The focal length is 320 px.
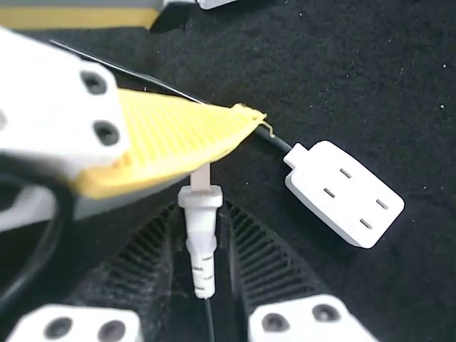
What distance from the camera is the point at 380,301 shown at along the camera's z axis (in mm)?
167

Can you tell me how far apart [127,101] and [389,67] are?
0.157m

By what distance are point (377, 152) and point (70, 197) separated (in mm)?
157

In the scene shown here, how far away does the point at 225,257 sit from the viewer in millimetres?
164

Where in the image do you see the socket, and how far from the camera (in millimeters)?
[344, 192], 152 millimeters

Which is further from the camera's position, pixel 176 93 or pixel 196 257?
pixel 176 93

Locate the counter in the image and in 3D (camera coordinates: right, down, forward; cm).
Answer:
(399, 85), at (9.4, -4.4, 17.6)

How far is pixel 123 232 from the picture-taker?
16.2 cm

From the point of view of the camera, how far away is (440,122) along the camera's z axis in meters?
0.176

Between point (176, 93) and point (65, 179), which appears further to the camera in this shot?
point (176, 93)

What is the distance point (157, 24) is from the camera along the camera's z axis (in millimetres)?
108

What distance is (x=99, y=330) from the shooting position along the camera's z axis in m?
0.068

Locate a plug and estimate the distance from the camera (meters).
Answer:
(203, 235), 0.118 meters

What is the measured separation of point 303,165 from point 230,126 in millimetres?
71

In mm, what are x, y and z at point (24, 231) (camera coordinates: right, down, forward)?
(-97, 32, 159)

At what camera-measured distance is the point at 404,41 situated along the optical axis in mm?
177

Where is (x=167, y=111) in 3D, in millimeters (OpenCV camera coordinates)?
(-14, -14, 80)

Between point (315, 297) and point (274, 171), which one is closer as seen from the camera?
point (315, 297)

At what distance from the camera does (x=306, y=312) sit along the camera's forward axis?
75 mm

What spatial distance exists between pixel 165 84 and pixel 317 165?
8.7 centimetres
